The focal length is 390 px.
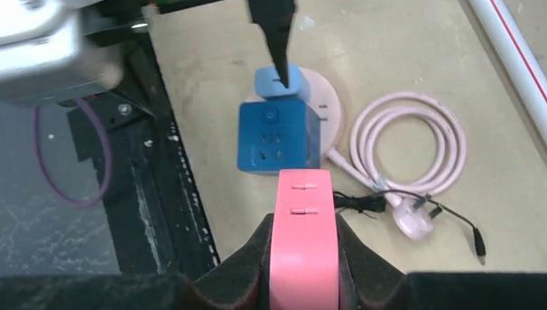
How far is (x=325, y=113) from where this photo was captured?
14.83 inches

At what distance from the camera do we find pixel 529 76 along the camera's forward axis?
1.059 feet

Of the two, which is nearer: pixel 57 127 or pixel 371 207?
pixel 371 207

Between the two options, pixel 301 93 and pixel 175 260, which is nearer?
pixel 301 93

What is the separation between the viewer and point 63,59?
12.2cm

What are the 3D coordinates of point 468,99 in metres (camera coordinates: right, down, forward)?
(0.189, -0.053, 0.360)

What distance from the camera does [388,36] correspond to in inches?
15.46

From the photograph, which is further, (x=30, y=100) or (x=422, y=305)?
(x=30, y=100)

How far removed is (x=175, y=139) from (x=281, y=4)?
30.8 cm

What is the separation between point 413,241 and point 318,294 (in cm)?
30.3

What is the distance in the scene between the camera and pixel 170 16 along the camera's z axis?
48.1cm

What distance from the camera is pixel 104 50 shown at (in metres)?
0.134

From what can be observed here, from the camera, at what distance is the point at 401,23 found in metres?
0.390

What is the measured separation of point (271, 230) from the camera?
114mm

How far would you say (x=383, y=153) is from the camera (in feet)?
1.246

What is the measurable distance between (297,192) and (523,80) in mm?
313

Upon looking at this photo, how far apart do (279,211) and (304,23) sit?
35.7 cm

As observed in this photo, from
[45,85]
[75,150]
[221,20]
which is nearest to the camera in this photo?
[45,85]

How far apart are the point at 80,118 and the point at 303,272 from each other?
1.557 ft

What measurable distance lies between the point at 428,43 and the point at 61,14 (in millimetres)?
345

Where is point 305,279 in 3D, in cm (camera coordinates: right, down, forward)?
(0.7, 2.8, 9.0)

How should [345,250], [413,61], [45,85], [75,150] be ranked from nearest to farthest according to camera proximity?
[345,250], [45,85], [413,61], [75,150]

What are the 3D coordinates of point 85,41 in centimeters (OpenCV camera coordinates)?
(-5.7, -3.5, 12.5)
